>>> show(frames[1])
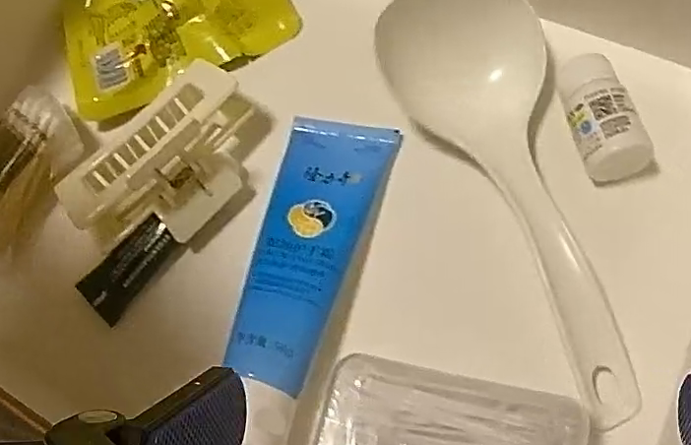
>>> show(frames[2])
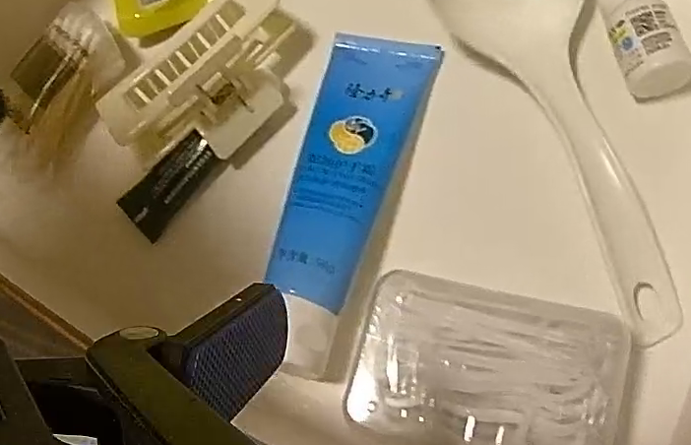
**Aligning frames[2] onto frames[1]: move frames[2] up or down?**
down

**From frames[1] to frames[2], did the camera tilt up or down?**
down

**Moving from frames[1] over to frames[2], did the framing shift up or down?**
down

